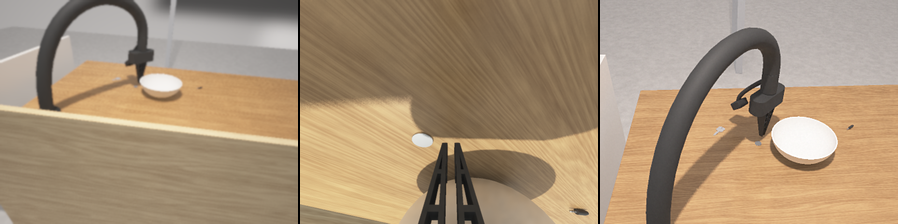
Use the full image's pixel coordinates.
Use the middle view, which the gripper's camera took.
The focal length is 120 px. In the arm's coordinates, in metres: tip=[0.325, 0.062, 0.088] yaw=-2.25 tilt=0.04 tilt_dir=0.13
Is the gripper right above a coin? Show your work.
Coin: at (422, 139)
Where the gripper would land: (451, 134)
Error right in the image ≈ -0.029 m
Error up in the image ≈ -0.005 m
Image right, in the arm's axes = (cos(yaw), sin(yaw)) = (cos(-2.25), sin(-2.25)) = (-0.628, -0.778)
Image up, in the arm's axes = (-sin(yaw), cos(yaw)) = (0.778, -0.628)
Move = error right × image right + error up × image up = -0.029 × (-0.628, -0.778) + (-0.005) × (0.778, -0.628) = (0.014, 0.026) m
Target = tip + move = (0.325, 0.062) + (0.014, 0.026) = (0.339, 0.088) m
Length of the move = √(0.014² + 0.026²) = 0.030 m
Lined up (within 0.02 m)? 0.030 ≥ 0.02, so no
